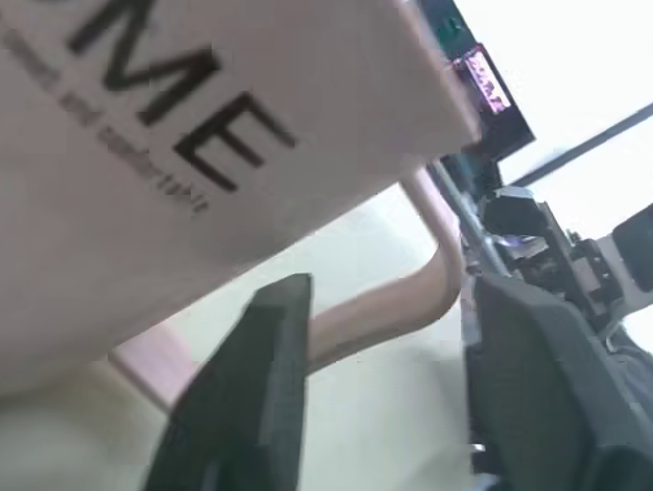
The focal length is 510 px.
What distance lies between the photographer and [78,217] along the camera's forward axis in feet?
0.222

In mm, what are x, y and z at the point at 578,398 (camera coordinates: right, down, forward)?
(32, 19, 62)

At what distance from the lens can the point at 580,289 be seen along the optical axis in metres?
0.278

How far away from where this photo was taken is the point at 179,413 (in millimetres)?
72

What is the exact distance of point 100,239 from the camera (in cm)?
7.1

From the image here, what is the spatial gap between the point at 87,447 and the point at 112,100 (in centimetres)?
8.2

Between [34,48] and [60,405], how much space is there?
0.080 metres

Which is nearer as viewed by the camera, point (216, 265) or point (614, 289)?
point (216, 265)

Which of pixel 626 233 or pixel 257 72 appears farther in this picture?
pixel 626 233

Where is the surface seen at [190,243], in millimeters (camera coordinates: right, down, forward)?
(-19, 0, 74)

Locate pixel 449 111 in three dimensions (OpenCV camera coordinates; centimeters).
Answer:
(1.5, -1.7, 6.3)

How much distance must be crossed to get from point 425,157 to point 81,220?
0.046 meters

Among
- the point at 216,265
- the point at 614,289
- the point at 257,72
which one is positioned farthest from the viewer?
the point at 614,289

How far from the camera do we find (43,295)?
78 millimetres

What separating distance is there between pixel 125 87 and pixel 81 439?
83 millimetres

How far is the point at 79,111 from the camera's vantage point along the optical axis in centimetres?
5.8

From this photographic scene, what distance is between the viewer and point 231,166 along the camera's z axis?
0.065m

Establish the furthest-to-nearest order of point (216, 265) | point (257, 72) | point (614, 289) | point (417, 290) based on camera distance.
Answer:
1. point (614, 289)
2. point (417, 290)
3. point (216, 265)
4. point (257, 72)

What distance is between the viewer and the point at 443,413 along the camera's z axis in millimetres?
273

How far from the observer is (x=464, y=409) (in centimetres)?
30.2

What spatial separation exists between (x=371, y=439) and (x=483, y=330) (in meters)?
0.115

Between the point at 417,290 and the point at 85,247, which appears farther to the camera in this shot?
the point at 417,290

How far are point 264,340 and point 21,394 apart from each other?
57mm
